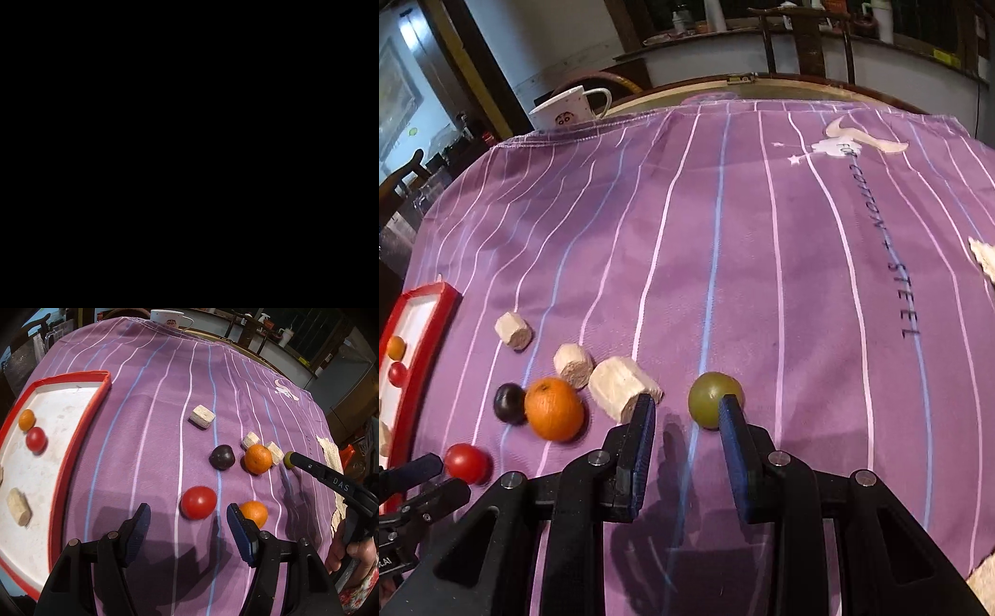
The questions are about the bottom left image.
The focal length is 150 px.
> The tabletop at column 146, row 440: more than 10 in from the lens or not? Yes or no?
no
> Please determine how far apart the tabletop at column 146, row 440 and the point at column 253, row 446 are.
The point at column 253, row 446 lies at a distance from the tabletop at column 146, row 440 of about 4.8 in.
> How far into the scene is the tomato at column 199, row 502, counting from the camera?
The estimated depth of the tomato at column 199, row 502 from the camera is 4.6 in.
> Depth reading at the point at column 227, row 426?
Along the camera's viewing axis, the point at column 227, row 426 is 7.7 in out.
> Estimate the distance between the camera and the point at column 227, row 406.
The point at column 227, row 406 sits 8.4 in from the camera.
